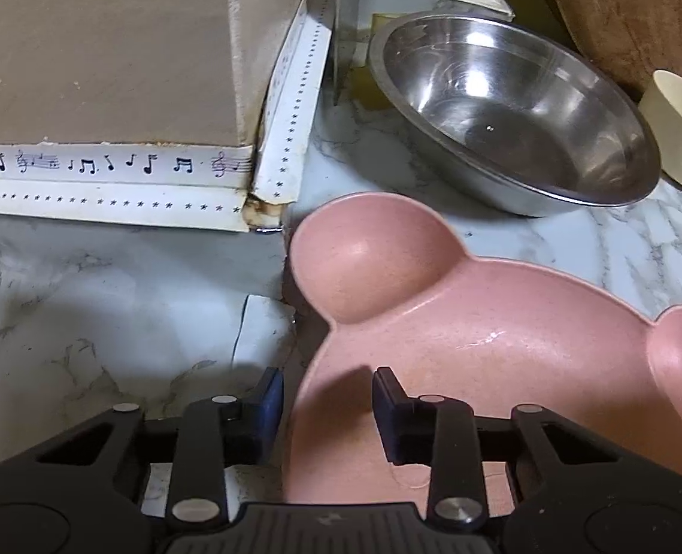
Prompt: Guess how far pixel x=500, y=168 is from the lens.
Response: 0.190 m

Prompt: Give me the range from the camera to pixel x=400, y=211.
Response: 0.186 m

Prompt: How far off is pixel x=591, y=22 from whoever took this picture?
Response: 0.287 m

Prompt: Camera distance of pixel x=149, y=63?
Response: 0.114 m

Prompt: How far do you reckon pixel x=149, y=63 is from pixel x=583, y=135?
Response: 0.270 m

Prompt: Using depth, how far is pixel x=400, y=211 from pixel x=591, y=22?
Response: 0.281 m

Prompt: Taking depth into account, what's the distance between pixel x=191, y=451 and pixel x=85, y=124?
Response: 0.122 m

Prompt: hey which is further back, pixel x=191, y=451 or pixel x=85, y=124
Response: Pixel x=85, y=124

